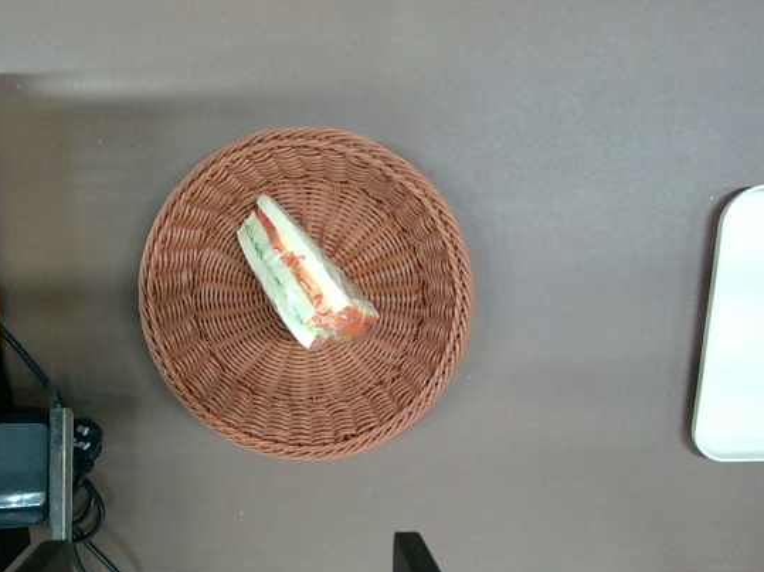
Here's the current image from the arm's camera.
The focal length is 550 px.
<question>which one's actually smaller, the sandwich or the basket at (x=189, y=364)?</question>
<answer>sandwich</answer>
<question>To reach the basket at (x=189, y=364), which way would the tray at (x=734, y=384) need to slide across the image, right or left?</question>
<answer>left</answer>
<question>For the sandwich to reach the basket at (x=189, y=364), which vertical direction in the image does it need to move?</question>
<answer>down</answer>
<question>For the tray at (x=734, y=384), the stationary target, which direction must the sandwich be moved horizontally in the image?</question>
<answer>right</answer>
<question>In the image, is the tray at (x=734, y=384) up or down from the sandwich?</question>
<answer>down</answer>
